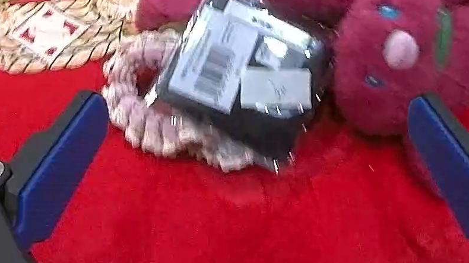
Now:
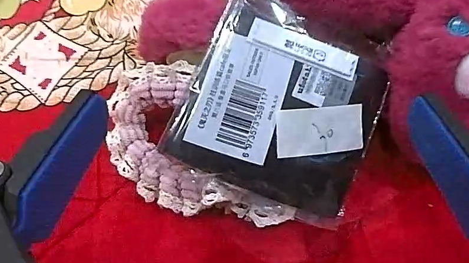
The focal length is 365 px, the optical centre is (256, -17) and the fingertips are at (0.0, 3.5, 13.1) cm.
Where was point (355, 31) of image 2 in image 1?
[307, 13]
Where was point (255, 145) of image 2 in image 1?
[224, 95]
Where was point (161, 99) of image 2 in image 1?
[152, 60]
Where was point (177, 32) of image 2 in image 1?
[168, 7]
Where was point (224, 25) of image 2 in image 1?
[206, 2]
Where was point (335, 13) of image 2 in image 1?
out of view
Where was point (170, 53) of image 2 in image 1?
[161, 23]
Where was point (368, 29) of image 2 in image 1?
[318, 13]
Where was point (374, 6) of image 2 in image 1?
out of view
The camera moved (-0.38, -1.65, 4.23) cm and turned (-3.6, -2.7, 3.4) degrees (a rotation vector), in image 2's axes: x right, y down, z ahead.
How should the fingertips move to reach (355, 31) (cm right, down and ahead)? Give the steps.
In image 1: (307, 13)
Lens distortion: small
Without the rotation = (307, 13) rotated by (3.6, 2.7, -3.4) degrees = (326, -13)
Disparity in y = -13 - 31 = -44 px
Pixels from centre = -13 - (-17) = 4 px
Depth = (focal length · move down - pixels from centre · move ahead) / disparity = (365 · (-1.65) - 4 · 4.23) / (-44) = (-602.25 - 16.92) / (-44) = -619.17 / (-44) = 14.1 cm
Right of the camera ≈ 4.0 cm
Down from the camera ≈ 1.9 cm
Offset = (right, down, depth) - fingertips = (4.0, 1.9, 14.1) - (0.0, 3.5, 13.1) = (4.0, -1.6, 1.0) cm
Between the fingers? maybe
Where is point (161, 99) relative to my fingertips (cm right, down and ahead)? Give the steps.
In image 1: (152, 60)
Lens distortion: small
Without the rotation = (152, 60) rotated by (3.6, 2.7, -3.4) degrees = (175, 41)
Disparity in y = 41 - 99 = -58 px
Pixels from centre = 41 - (-17) = 58 px
Depth = (focal length · move down - pixels from centre · move ahead) / disparity = (365 · (-1.65) - 58 · 4.23) / (-58) = (-602.25 - 245.34) / (-58) = -847.59 / (-58) = 14.6 cm
Right of the camera ≈ -4.0 cm
Down from the camera ≈ 4.9 cm
Offset = (right, down, depth) - fingertips = (-4.0, 4.9, 14.6) - (0.0, 3.5, 13.1) = (-4.0, 1.4, 1.5) cm
Between the fingers? no
